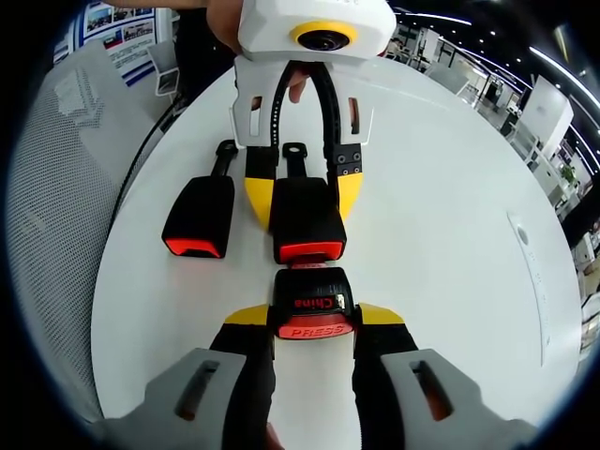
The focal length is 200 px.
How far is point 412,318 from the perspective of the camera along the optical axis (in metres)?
0.13

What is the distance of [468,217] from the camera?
19.6cm

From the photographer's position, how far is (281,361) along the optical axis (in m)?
0.11

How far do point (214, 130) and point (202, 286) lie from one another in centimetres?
22.4

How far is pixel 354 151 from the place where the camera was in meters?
0.13

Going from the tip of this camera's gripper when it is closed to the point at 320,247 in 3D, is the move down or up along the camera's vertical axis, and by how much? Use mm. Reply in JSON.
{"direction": "up", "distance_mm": 47}

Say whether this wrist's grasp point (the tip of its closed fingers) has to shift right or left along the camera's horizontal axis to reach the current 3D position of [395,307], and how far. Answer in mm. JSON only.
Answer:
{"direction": "right", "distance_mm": 66}

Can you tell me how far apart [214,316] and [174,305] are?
0.04 meters

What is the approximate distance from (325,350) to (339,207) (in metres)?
0.11

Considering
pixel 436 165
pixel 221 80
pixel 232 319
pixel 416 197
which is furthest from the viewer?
pixel 221 80

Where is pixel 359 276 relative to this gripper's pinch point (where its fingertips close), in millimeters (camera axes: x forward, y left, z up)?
(25, -37, 21)

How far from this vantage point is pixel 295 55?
8.3 centimetres

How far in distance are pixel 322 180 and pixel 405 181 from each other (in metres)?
0.12

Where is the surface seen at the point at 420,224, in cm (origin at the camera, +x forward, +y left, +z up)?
(18.3, -11.7, 0.0)

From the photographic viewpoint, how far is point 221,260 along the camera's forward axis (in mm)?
146

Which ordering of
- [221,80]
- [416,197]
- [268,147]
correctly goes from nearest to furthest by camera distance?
[268,147] < [416,197] < [221,80]

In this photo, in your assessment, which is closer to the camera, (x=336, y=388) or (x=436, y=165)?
(x=336, y=388)

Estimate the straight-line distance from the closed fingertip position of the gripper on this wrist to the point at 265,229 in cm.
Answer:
7.4

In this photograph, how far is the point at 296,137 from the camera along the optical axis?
0.24 m

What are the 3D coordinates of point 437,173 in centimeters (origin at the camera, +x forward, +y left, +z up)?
(22.7, -18.1, 7.0)

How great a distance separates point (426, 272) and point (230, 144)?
0.25 m

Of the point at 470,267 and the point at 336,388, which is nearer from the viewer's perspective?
the point at 336,388

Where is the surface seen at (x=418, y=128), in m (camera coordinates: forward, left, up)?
(0.293, -0.204, 0.175)

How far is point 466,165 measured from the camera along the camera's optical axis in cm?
25.7

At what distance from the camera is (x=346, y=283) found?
118mm

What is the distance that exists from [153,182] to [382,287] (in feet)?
0.89

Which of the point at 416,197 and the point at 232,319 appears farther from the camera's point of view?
the point at 416,197
